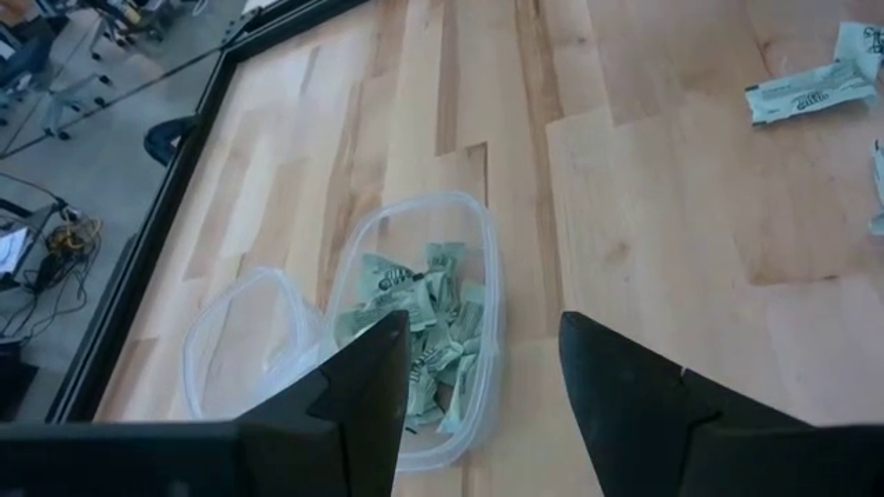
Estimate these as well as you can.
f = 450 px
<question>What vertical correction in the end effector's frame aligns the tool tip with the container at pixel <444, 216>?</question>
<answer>28 millimeters down</answer>
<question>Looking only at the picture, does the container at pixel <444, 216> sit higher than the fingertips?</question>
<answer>Yes</answer>
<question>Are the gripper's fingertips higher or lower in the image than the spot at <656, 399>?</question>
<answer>Higher</answer>
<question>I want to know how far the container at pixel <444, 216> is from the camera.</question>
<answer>314 millimeters</answer>
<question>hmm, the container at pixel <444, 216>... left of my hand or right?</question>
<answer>Left</answer>
